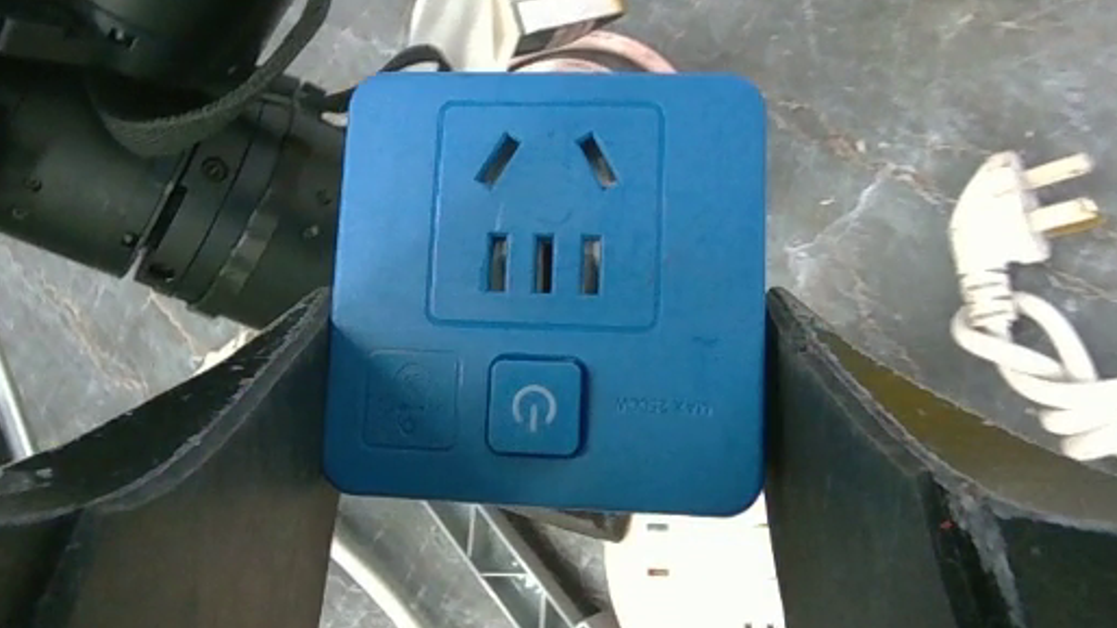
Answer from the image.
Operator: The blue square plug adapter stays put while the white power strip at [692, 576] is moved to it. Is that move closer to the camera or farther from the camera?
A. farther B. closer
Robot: B. closer
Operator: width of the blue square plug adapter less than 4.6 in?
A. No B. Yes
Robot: B. Yes
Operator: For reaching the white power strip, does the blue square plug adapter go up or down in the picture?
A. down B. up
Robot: A. down
